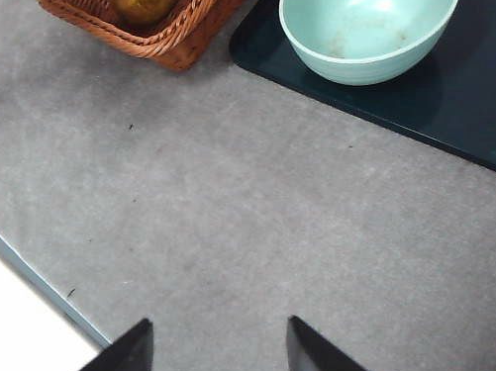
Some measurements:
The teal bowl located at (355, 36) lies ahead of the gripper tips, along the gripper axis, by 293 millimeters.
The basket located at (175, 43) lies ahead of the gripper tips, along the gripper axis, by 275 millimeters.
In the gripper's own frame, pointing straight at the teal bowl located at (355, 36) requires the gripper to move up.
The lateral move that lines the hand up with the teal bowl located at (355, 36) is 112 millimeters to the right.
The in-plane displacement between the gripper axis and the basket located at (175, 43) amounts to 33 millimeters to the left and 78 millimeters up.
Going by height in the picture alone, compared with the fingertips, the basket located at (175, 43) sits higher.
